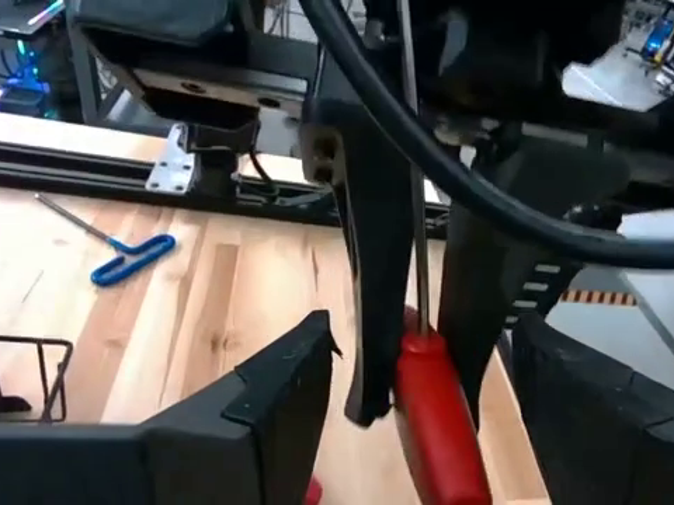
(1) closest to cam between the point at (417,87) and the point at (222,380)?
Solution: point at (222,380)
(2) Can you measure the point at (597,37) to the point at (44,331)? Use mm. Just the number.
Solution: 502
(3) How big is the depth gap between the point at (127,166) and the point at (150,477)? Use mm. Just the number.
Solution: 617
